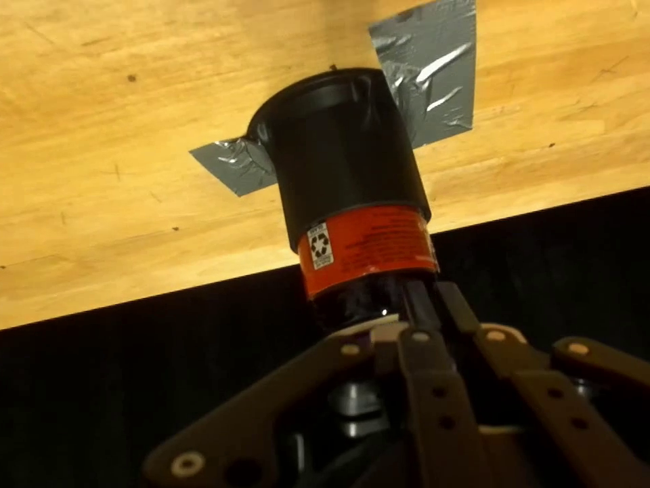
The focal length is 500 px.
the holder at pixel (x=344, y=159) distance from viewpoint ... 0.246 metres
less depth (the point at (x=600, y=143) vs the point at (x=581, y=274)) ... the point at (x=600, y=143)
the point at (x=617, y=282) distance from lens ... 0.787 metres
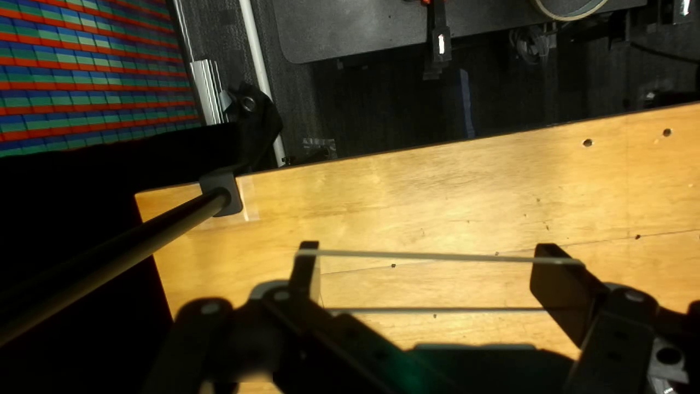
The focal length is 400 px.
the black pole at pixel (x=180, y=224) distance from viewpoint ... 0.394 metres
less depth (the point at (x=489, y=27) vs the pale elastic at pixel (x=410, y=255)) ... the point at (x=489, y=27)
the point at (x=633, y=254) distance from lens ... 0.478 metres
